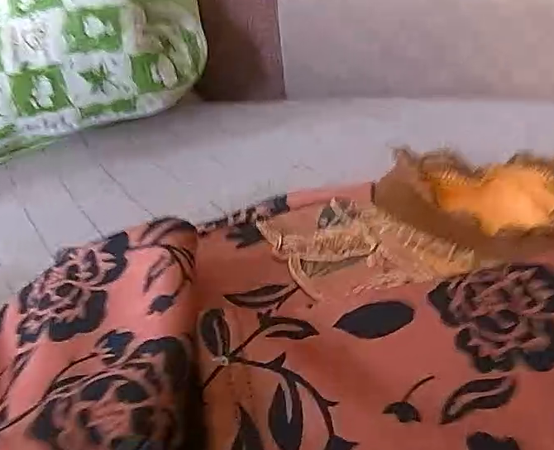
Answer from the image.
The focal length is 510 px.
how far away is pixel x=111, y=149 from the camera in this shot
Report lengths in m. A rough figure will do.
Answer: 0.38
Depth-wise, how much farther is pixel x=240, y=167 than pixel x=492, y=212, in m? A rough figure will do.
Answer: 0.06
Are the camera and pixel x=50, y=4 separated by more than 0.2 metres?
Answer: yes
Does pixel x=175, y=138 lie farther from the camera than pixel x=414, y=251?
Answer: yes
Now find how far pixel x=50, y=4 is from pixel x=492, y=212. Report lengths in m. A rough figure will do.
Answer: 0.36
I'm wondering how far pixel x=111, y=149 is from pixel x=414, y=251. Report lengths in m. A rough figure will do.
Answer: 0.25
Estimate the camera's range to pixel x=484, y=249. Report lengths in m. A rough figure will do.
Answer: 0.26
Using depth, how far is pixel x=175, y=138 from pixel x=484, y=249, in m? A rough figure will do.
Answer: 0.24
